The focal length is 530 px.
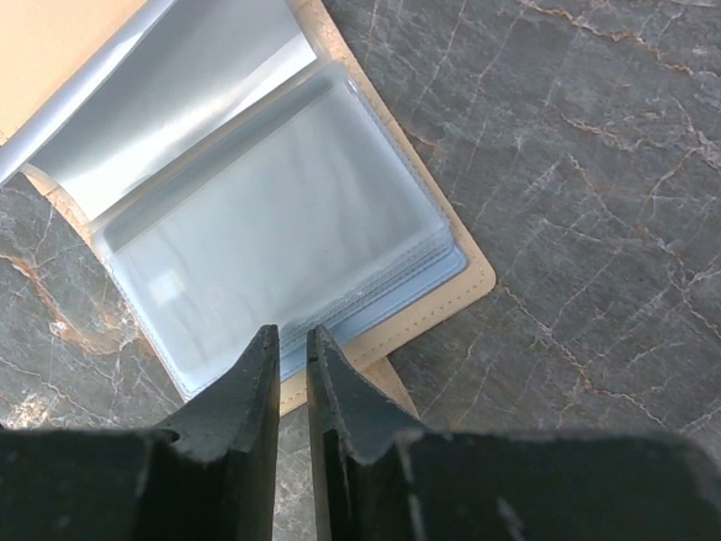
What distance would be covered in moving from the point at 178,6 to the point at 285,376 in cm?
10.6

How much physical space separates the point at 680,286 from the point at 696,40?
0.225 ft

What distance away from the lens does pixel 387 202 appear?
0.156m

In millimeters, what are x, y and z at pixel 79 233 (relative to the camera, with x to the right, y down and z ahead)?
(-94, -12, 169)

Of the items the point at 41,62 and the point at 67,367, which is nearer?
the point at 41,62

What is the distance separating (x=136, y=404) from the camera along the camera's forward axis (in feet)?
0.568

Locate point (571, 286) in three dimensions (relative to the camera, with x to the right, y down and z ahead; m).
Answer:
(0.061, 0.005, 0.164)

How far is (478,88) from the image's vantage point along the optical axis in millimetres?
162

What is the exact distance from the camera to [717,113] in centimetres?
16.0

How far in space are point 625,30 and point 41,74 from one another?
0.171m

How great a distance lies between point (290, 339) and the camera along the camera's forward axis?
0.160 metres

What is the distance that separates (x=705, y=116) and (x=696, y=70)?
13mm

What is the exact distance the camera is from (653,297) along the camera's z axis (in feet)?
0.535

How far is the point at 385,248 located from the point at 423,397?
0.159 feet

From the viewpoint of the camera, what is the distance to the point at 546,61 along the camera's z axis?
16.1 cm

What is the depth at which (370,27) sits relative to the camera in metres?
0.163

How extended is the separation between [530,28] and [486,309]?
83 millimetres

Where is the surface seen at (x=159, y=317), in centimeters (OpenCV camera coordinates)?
(-6.3, 1.5, 16.0)

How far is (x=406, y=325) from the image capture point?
163 millimetres
